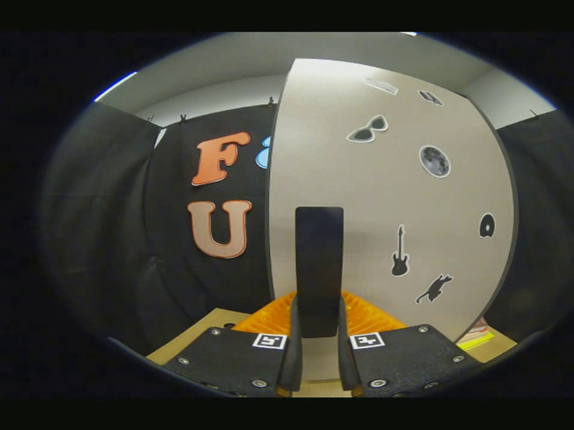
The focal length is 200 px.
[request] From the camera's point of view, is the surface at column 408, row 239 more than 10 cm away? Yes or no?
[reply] yes
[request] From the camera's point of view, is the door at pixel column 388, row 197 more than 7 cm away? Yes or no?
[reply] yes
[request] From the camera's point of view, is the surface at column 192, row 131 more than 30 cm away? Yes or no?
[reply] yes
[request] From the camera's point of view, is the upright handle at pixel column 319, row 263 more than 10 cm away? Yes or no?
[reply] yes
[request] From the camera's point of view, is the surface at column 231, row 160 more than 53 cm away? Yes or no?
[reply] yes
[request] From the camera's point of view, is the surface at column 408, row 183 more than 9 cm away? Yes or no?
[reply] yes
